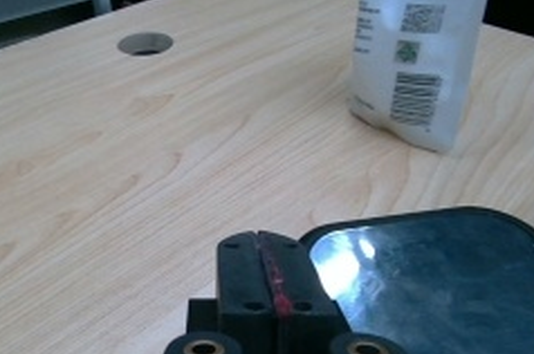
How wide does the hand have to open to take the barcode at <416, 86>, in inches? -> 1.0 in wide.
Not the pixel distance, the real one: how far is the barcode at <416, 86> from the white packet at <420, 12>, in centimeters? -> Close to 4.1 cm.
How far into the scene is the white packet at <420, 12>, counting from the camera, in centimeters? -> Somewhere near 26.9 cm.
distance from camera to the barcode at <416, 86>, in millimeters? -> Somewhere near 291 mm.
